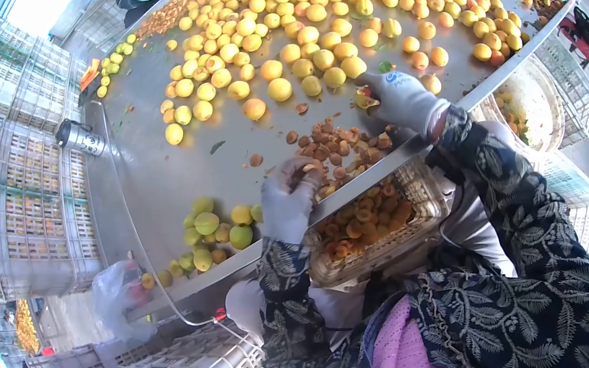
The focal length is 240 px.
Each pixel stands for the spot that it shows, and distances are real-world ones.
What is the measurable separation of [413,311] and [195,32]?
90.2cm

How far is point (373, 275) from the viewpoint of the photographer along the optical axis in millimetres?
525

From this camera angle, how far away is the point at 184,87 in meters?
0.53

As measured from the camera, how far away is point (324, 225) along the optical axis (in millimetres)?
700

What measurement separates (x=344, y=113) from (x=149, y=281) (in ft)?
1.98

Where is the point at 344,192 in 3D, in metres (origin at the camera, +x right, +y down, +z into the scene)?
(0.078, 0.014, 0.374)

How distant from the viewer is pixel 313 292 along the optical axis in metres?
0.43

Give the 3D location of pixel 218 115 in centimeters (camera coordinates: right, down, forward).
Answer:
(-18.1, -16.1, 52.8)

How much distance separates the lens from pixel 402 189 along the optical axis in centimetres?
74.9

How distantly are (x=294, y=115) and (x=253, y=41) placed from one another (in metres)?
0.22

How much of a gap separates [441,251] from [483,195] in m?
0.15

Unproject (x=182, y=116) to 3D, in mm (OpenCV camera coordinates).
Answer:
(-262, -156, 500)

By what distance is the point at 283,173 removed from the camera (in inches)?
12.34

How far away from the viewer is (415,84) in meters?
0.30

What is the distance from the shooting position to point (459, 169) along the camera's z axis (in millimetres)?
285

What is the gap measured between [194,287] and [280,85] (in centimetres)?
44.0

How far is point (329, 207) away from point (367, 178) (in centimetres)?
7.5

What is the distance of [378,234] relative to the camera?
0.68 metres
